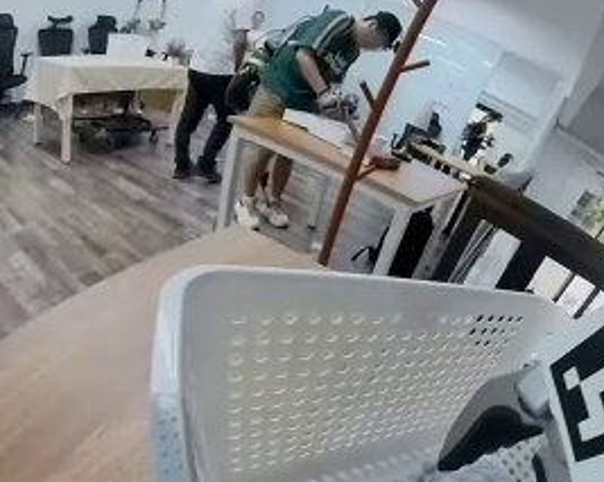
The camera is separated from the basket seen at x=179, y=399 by 12.8 cm.
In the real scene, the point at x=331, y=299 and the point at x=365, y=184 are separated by 123.4 cm, point to point.
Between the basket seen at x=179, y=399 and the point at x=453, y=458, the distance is 19.8 cm.
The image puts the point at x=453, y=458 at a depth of 20.2 cm.
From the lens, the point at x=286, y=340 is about 24.5 cm away.
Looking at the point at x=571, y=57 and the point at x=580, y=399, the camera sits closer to the point at x=580, y=399.
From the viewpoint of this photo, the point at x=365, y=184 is 142.7 cm away.
